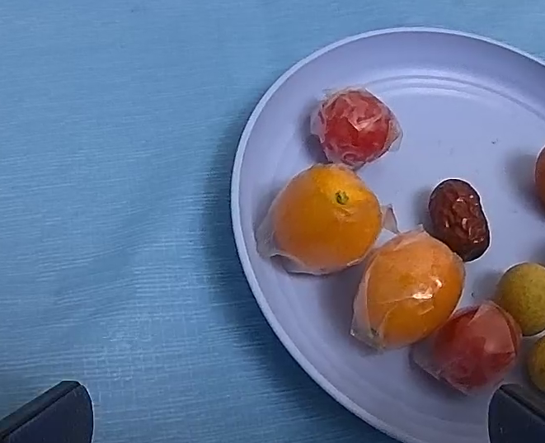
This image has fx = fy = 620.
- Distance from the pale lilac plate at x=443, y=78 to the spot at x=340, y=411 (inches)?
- about 7 inches
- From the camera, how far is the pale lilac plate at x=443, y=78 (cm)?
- about 29 centimetres
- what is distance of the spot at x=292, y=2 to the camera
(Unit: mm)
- about 320 millimetres
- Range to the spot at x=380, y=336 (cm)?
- about 21 centimetres
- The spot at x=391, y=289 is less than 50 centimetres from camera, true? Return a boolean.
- true
